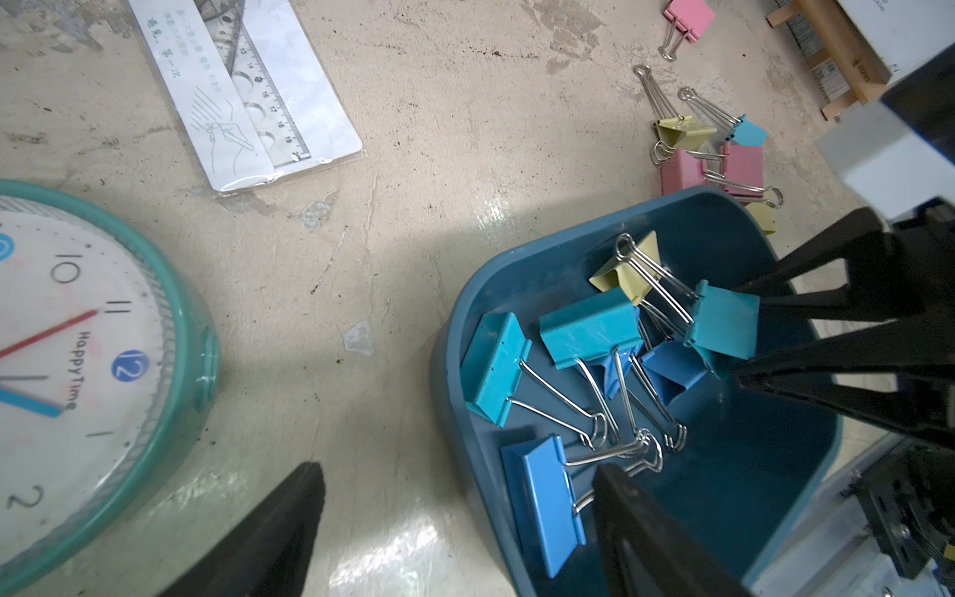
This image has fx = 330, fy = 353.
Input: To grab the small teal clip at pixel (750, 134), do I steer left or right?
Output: Right
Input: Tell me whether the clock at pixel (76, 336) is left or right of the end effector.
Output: Left
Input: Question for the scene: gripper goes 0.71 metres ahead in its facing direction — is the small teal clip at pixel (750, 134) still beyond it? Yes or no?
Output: No
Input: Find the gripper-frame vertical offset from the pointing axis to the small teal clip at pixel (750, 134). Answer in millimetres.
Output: 69 millimetres up
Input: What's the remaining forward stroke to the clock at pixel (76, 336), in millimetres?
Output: About 26 millimetres
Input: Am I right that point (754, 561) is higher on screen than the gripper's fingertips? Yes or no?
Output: No
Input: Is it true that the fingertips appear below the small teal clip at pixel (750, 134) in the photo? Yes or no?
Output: Yes
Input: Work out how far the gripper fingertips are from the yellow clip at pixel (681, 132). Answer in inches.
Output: About 13.8 inches
